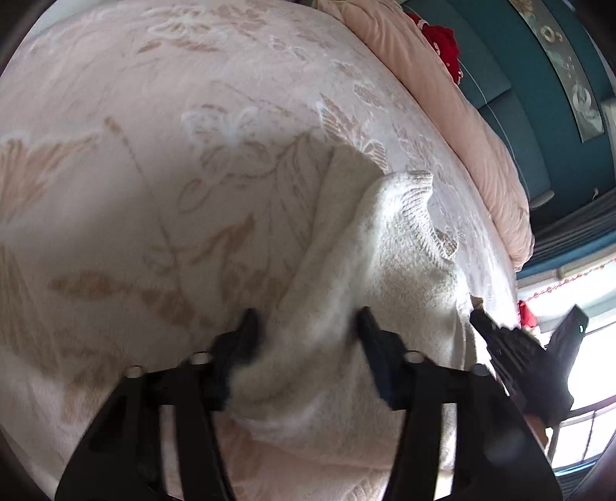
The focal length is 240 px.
Input: Estimate the distance between the camera and the surface at x=404, y=355. Measure in m.
Output: 0.077 meters
Input: What's the depth of the surface at x=153, y=261 in this frame? Measure in m.
Output: 0.094 meters
Input: Tell me the distance from the viewpoint to the surface at x=188, y=87. Measure in m.
Output: 0.128 meters
